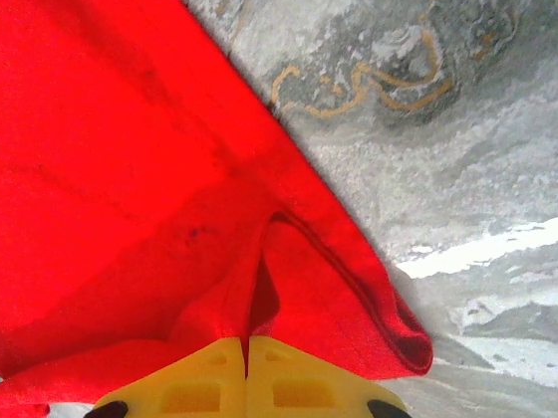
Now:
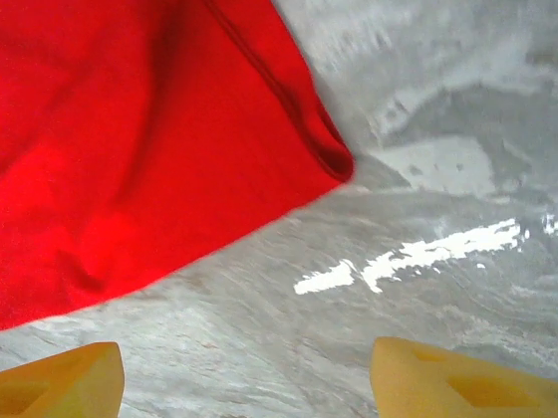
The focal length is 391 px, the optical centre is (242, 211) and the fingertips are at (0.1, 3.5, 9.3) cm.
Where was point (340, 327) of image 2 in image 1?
out of view
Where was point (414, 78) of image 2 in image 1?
[500, 290]
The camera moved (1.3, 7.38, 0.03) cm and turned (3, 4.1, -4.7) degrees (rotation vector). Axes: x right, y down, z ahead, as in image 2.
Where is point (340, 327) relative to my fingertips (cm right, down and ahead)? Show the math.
Match in image 1: out of view, so can't triangulate
Estimated depth ≈ 17.6 cm
Right of the camera = (x − centre x) × depth ÷ focal length = (340 − 242) × 17.6 ÷ 391 = 4.4 cm
Down from the camera = (y − centre y) × depth ÷ focal length = (327 − 211) × 17.6 ÷ 391 = 5.2 cm
From the fingertips = (right, down, depth) − fingertips = (4.4, 5.2, 17.6) − (0.1, 3.5, 9.3) = (4.3, 1.7, 8.3) cm
Between the fingers? no
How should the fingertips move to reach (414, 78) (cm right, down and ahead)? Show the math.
Match in image 1: (500, 290)
Lens distortion: small
Without the rotation = (500, 290) rotated by (-3, -4.1, 4.7) degrees = (457, 327)
Parallax in y = 327 − 78 = 249 px
Pixels from centre = 327 − 211 = 116 px
Depth = (focal length × move down − pixels from centre × move ahead) ÷ parallax = (391 × 7.38 − 116 × 0.03) ÷ 249 = (2885.58 − 3.48) ÷ 249 = 2882.1 ÷ 249 = 11.6 cm
Right of the camera = (x − centre x) × depth ÷ focal length = (414 − 242) × 11.6 ÷ 391 = 5.1 cm
Down from the camera = (y − centre y) × depth ÷ focal length = (78 − 211) × 11.6 ÷ 391 = -3.9 cm
From the fingertips = (right, down, depth) − fingertips = (5.1, -3.9, 11.6) − (0.1, 3.5, 9.3) = (5.0, -7.4, 2.3) cm
Between the fingers? no
